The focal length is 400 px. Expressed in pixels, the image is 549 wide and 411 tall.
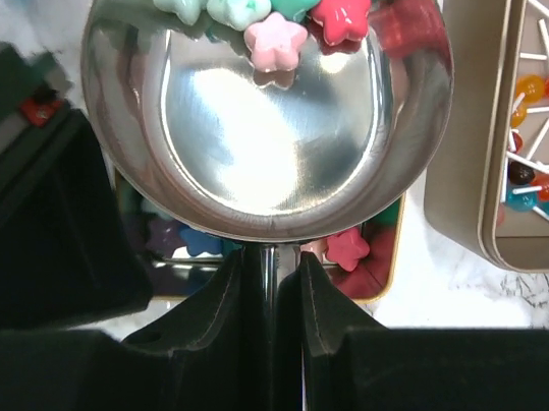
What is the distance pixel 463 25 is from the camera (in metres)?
0.181

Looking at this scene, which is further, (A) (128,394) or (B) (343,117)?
(B) (343,117)

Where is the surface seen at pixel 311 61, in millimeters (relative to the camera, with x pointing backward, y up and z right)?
(-157, 57, 14)

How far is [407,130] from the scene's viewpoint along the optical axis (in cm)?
15.1

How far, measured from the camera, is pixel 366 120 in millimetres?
157

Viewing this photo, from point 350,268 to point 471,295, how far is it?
0.089 metres

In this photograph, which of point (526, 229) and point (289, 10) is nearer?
point (289, 10)

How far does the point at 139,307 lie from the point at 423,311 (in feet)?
0.540

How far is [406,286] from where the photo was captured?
22.9 cm

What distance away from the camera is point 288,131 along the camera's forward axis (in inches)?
6.04

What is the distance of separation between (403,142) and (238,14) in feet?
0.257

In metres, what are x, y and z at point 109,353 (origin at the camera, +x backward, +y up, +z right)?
(-0.041, -0.015, -0.017)

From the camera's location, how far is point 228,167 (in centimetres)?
15.0

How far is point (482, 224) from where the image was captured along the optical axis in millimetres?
168

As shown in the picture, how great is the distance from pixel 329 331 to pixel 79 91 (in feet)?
0.560

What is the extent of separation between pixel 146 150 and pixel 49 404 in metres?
0.118

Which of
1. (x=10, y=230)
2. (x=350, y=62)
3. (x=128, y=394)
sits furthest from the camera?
(x=350, y=62)

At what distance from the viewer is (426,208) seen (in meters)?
0.218

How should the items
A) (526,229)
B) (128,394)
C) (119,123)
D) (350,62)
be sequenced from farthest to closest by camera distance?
(526,229) → (350,62) → (119,123) → (128,394)

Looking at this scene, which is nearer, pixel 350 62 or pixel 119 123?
pixel 119 123

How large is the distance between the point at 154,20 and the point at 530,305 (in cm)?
25.8

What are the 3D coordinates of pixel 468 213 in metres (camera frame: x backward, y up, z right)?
(-0.177, -0.003, 0.088)

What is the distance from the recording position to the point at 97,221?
0.131 metres
